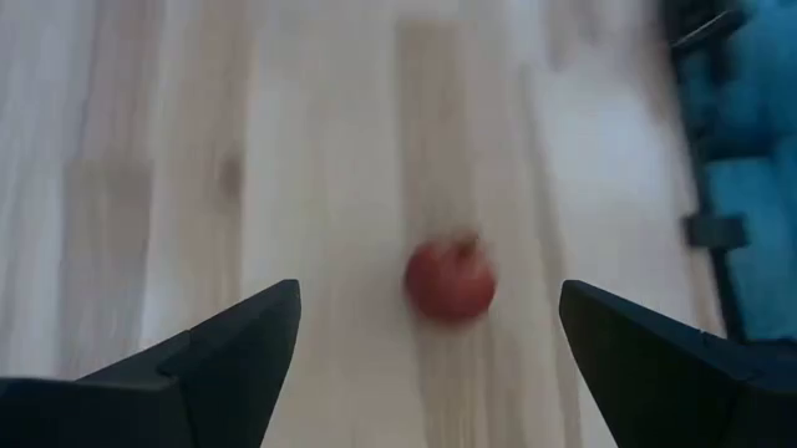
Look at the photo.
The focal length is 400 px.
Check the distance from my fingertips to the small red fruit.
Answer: From the end effector fingertips to the small red fruit it is 3.2 inches.
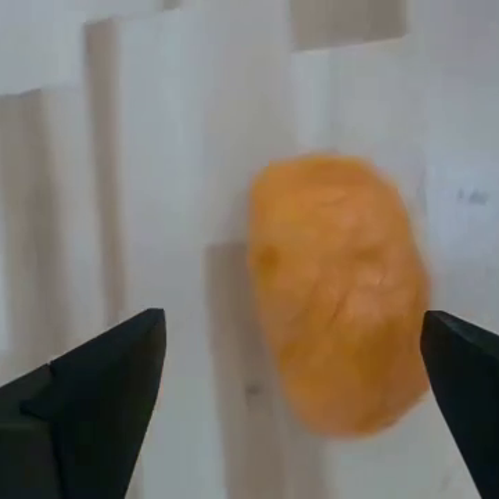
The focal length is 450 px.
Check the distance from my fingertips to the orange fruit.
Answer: From the end effector fingertips to the orange fruit it is 1.0 inches.
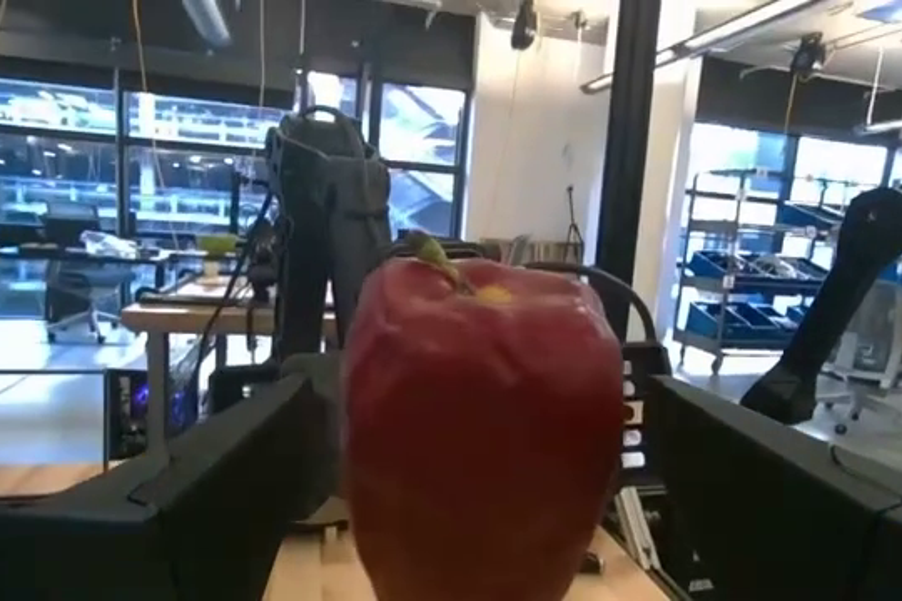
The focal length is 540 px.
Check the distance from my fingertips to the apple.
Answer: From the end effector fingertips to the apple it is 0.8 inches.
